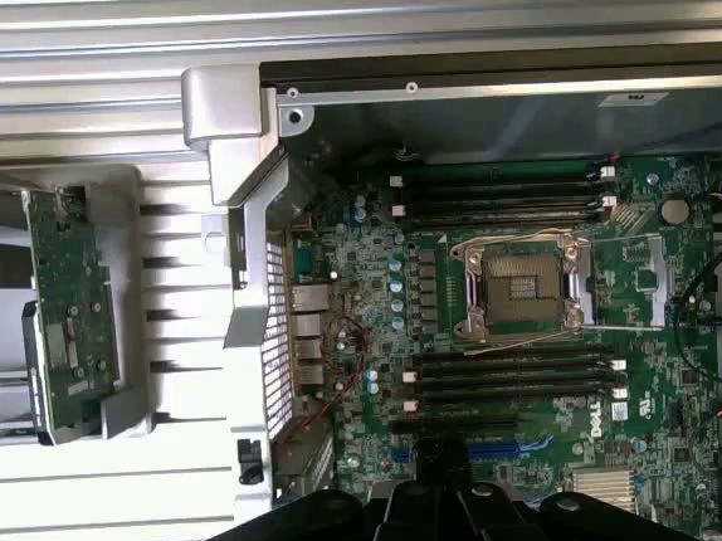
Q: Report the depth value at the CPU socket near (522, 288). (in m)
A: Close to 0.357 metres.
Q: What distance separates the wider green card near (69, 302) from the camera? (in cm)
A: Its depth is about 31.6 centimetres.
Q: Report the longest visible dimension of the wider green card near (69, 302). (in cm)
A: Around 15.9 centimetres long.
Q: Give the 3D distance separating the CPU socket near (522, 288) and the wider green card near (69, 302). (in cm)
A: Roughly 30.4 centimetres in a straight line.
